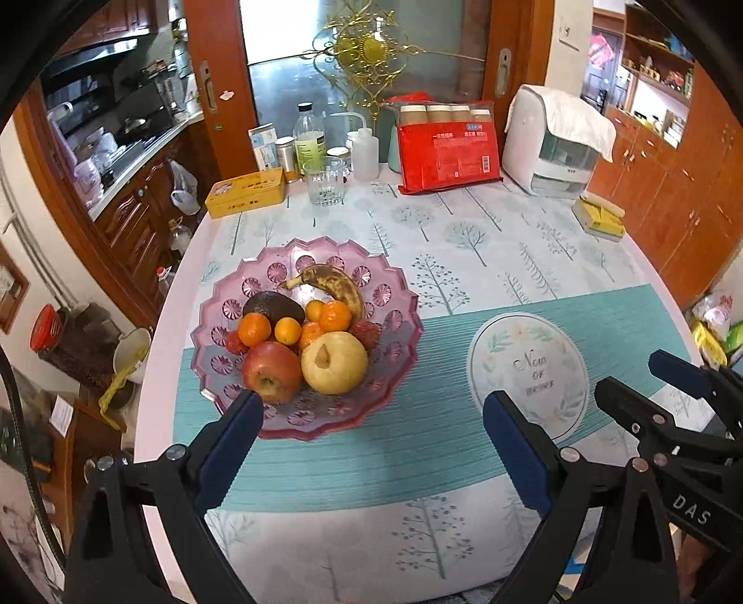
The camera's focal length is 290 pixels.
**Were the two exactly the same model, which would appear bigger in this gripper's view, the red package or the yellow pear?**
the yellow pear

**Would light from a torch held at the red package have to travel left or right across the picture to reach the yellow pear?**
left

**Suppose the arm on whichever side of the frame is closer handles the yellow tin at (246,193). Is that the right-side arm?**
no

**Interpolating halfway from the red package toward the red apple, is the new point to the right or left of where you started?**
left

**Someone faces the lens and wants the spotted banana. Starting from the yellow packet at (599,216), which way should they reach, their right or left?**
right

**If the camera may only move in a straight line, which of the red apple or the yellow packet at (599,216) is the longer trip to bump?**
the yellow packet

